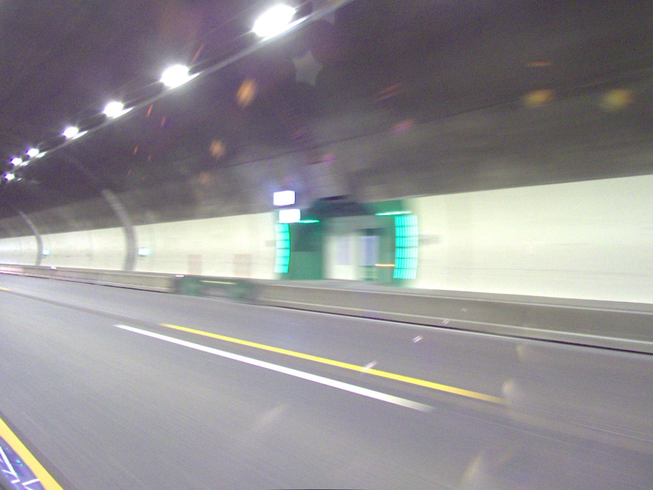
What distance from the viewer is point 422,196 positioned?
43.1 ft

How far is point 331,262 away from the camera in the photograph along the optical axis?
1755cm

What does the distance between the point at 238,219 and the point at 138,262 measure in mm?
10913

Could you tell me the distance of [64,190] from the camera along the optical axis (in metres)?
28.4

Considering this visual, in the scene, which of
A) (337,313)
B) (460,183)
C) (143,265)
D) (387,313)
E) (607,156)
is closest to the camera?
(387,313)

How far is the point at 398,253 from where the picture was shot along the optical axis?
14.1 m

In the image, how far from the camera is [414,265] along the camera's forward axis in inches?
539

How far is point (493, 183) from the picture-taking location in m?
11.7

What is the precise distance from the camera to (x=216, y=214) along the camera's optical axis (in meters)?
20.3

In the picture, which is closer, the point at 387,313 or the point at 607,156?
the point at 387,313

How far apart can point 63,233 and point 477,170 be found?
35215 mm

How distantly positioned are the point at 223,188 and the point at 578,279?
1433cm

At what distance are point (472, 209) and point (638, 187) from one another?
3956 mm

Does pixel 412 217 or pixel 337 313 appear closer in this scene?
pixel 337 313

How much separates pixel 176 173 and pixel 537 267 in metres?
16.3

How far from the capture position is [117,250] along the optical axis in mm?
28502

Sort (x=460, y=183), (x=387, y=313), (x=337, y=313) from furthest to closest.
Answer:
(x=460, y=183)
(x=337, y=313)
(x=387, y=313)

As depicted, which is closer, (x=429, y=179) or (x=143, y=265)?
(x=429, y=179)

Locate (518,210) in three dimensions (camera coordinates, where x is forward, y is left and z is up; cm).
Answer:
(1153, -539, 93)

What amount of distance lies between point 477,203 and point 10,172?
31.9 metres

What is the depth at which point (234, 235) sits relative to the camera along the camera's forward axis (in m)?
19.9

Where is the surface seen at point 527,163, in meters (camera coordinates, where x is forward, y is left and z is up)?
(10.95, -5.37, 2.11)

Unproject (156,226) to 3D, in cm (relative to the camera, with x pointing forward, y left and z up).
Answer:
(2435, 1025, 108)
